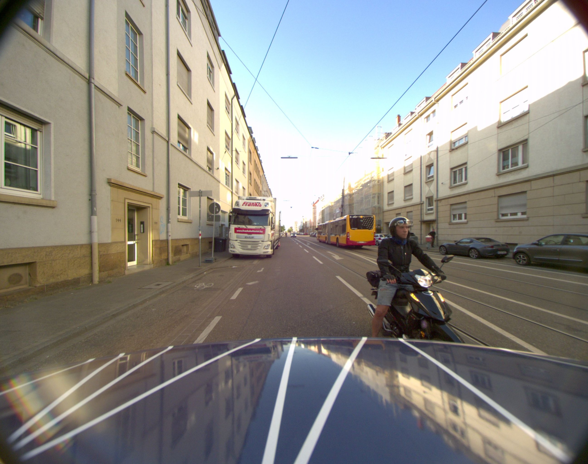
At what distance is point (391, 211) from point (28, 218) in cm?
3117

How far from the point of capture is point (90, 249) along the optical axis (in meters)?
5.42

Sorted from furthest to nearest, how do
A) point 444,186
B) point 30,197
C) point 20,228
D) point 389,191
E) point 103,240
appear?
1. point 389,191
2. point 444,186
3. point 103,240
4. point 30,197
5. point 20,228

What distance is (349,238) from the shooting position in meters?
17.0

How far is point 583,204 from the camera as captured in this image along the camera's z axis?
1026cm

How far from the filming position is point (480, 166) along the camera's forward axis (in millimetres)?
15695

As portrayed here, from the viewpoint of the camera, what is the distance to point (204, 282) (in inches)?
271

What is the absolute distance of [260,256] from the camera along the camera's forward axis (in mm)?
11522

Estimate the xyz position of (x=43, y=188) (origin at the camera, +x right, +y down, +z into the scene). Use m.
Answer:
(-5.51, -0.99, 4.51)

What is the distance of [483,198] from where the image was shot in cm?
1544

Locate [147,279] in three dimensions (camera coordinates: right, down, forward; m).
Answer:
(-4.94, 1.50, 6.89)

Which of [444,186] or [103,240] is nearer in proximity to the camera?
[103,240]

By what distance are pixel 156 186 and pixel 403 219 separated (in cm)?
2605

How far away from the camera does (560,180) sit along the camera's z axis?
36.3 feet

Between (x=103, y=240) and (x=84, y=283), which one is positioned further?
(x=103, y=240)

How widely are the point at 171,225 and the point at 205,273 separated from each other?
326 cm

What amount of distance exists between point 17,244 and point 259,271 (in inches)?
250

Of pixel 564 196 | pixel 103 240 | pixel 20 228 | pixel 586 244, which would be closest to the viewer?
pixel 20 228

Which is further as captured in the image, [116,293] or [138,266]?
[138,266]

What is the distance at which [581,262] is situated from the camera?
7663 millimetres

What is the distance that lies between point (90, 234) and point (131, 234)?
102 inches

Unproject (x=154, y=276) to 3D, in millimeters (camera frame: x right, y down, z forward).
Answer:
(-4979, 1503, 7297)

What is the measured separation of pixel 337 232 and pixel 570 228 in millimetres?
15807
